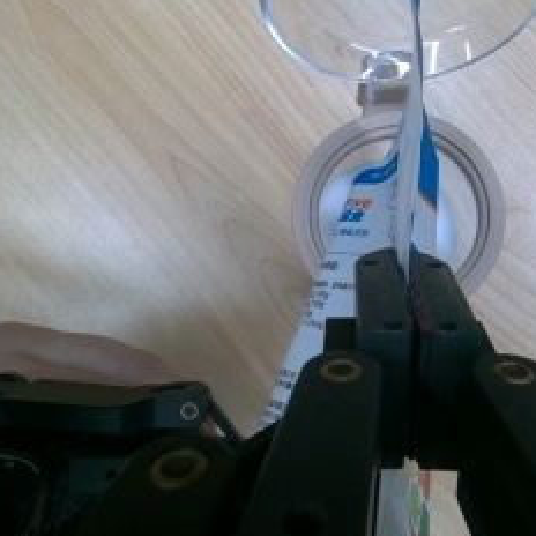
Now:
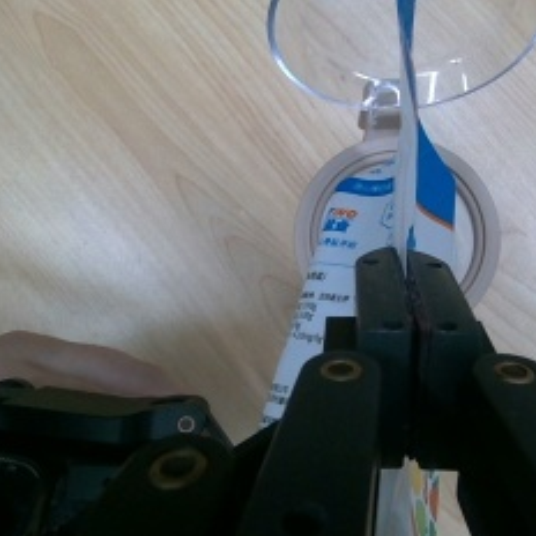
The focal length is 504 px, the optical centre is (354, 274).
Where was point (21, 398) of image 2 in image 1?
[17, 392]
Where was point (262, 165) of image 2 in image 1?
[259, 145]
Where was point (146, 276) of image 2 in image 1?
[144, 261]
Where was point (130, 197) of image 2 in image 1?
[125, 181]
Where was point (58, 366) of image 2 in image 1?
[54, 353]
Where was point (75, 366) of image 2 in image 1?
[71, 352]
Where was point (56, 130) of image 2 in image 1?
[47, 113]
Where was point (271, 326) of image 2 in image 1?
[272, 310]
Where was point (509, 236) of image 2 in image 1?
[513, 215]
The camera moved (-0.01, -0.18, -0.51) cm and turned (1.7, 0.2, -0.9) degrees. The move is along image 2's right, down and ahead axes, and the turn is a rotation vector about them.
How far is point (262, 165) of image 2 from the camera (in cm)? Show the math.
Match in image 1: (259, 145)
Lens distortion: small
Corrected for the turn = (259, 145) rotated by (-1.7, -0.2, 0.9) degrees = (260, 159)
Shift in y = 159 − 165 = -6 px, too small to triangulate
Depth ≈ 28.6 cm
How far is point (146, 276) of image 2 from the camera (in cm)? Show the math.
Match in image 1: (144, 261)
Lens distortion: small
Corrected for the turn = (144, 261) rotated by (-1.7, -0.2, 0.9) degrees = (142, 273)
Shift in x = 142 − 146 = -4 px, too small to triangulate
Depth ≈ 28.0 cm
